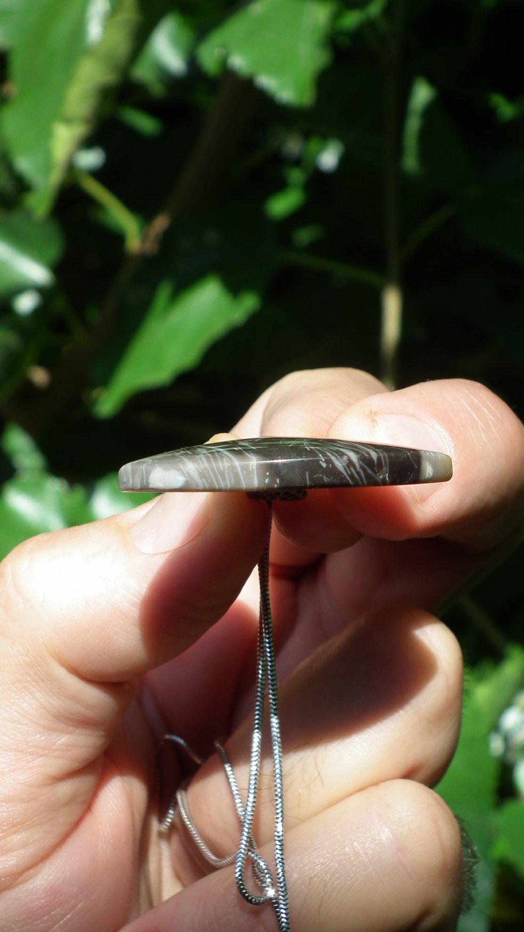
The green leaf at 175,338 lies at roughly 0.30 meters from the camera.
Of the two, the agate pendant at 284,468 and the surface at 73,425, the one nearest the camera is the agate pendant at 284,468.
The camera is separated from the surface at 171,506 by 0.20 meters.
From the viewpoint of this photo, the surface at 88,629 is 0.20 meters away.
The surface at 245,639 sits 0.25 meters from the camera.
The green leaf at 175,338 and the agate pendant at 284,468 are 0.14 meters apart.
